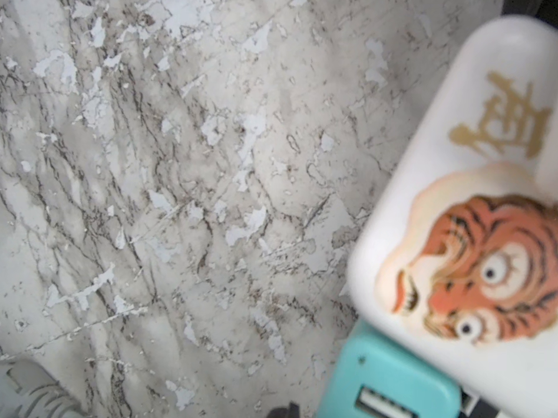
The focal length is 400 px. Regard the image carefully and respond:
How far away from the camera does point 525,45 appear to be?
0.06 m

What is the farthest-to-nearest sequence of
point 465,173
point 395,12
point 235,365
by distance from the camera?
point 235,365, point 395,12, point 465,173

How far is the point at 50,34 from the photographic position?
0.23m

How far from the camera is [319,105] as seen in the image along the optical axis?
0.17 m

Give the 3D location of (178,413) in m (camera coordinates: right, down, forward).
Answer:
(-0.044, 0.089, 0.200)

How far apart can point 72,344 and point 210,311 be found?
80 mm

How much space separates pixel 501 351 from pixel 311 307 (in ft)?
0.38

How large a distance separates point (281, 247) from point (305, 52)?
0.260 ft

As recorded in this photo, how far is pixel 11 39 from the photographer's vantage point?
0.770 feet

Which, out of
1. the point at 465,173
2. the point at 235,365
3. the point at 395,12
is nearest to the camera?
the point at 465,173

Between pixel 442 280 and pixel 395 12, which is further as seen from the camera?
pixel 395 12

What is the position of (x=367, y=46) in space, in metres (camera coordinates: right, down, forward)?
(0.037, -0.063, 0.158)

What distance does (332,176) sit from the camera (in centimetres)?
16.6

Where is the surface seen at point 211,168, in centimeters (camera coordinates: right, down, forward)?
(-2.8, -1.7, 18.9)

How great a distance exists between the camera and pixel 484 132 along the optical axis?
6.3 centimetres

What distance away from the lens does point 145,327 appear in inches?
8.12

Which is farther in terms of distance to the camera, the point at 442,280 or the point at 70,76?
the point at 70,76

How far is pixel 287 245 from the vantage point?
0.17 m

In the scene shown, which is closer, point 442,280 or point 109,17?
point 442,280

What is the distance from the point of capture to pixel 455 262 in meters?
0.06

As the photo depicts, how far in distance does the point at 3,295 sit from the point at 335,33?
0.695 ft

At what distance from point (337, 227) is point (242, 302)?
54 mm

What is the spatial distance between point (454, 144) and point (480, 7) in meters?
0.11
